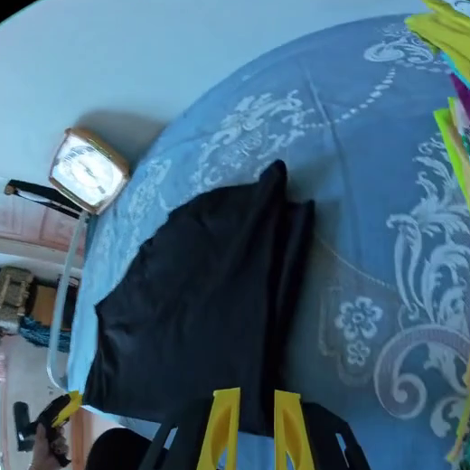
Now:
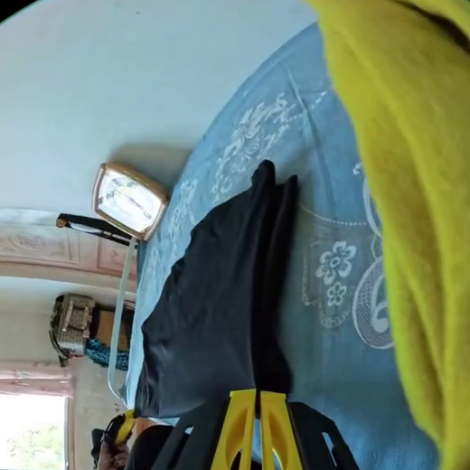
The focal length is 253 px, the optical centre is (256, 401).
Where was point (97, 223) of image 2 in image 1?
[47, 192]
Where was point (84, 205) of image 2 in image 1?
[38, 172]
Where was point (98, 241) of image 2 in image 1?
[44, 211]
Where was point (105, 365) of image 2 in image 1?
[41, 346]
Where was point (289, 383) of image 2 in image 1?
hidden
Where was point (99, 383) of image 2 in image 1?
[33, 364]
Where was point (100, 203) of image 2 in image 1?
[55, 171]
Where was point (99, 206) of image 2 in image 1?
[54, 174]
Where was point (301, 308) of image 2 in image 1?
[316, 354]
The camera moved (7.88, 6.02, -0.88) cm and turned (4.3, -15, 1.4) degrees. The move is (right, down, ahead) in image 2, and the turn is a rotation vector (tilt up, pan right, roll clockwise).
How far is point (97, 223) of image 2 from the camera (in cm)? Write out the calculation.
In image 1: (47, 192)
Lens distortion: too large to triangulate
Depth ≈ 123.7 cm
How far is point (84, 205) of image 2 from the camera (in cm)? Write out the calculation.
In image 1: (38, 172)
Lens distortion: too large to triangulate
Depth ≈ 104.2 cm
